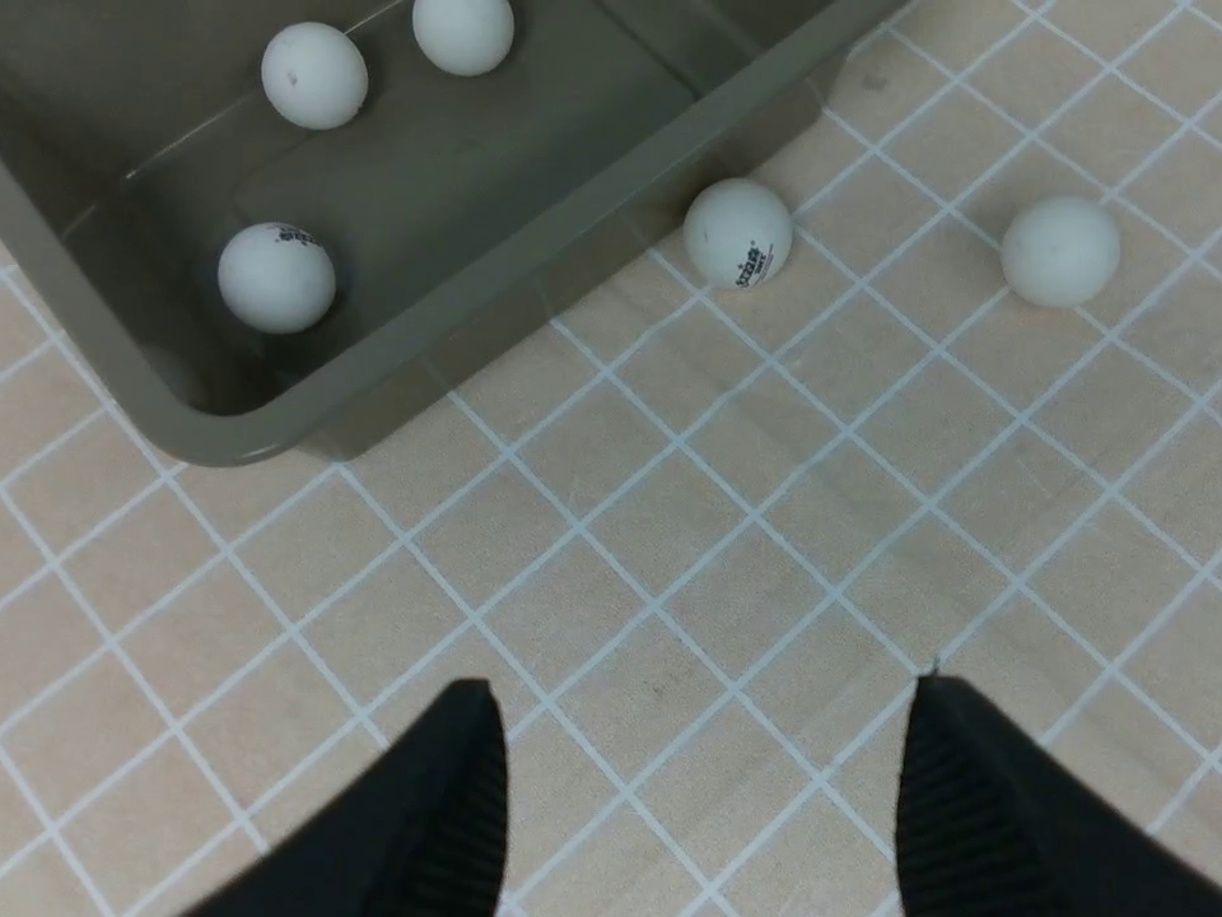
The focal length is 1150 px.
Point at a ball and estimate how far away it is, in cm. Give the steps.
Pixel: (1058, 252)
Edges: (1001, 252), (1119, 252)
Apparent span = 1119 - 1001 = 118 px
True span ≈ 4.0 cm
Distance = focal length · true span / apparent span = 1150 · 4.0 / 118 = 39.0 cm
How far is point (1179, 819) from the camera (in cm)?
36.0
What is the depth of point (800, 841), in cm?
36.2
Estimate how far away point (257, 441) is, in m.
0.323
